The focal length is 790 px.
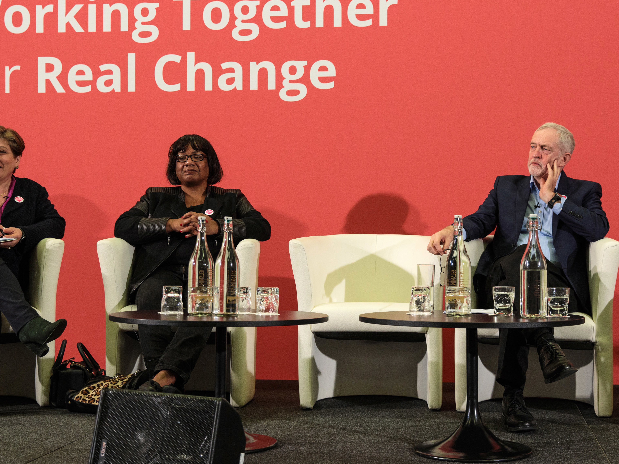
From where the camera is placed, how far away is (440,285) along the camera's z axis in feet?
11.0

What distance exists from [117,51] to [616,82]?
2606mm

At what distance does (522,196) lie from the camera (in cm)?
326

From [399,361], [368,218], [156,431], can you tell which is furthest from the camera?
[368,218]

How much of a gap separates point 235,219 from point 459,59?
145cm

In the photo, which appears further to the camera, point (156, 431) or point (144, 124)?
point (144, 124)

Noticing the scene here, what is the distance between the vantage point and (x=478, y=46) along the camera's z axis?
397 cm

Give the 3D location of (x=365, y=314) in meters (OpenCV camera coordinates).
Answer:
(0.18, 0.27, 2.54)

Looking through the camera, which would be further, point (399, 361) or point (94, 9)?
point (94, 9)

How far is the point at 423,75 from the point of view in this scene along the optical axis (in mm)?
4022

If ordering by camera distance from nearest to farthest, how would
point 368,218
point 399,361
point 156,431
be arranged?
point 156,431 < point 399,361 < point 368,218

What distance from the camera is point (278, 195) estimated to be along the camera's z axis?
417cm

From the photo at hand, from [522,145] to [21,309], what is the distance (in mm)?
2436

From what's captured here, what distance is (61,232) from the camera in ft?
11.8

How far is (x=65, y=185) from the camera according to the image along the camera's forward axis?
4359 millimetres

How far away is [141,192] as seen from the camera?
14.1ft

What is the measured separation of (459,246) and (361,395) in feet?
4.34

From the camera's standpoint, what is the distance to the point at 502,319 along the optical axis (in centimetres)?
218

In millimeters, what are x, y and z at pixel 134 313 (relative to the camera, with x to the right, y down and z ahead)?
(-539, 252, 2492)

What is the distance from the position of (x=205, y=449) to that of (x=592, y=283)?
1774 mm

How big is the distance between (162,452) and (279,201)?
86.9 inches

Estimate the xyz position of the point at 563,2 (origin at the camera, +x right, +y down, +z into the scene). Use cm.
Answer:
(127, -115, 389)

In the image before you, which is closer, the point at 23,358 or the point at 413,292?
the point at 413,292
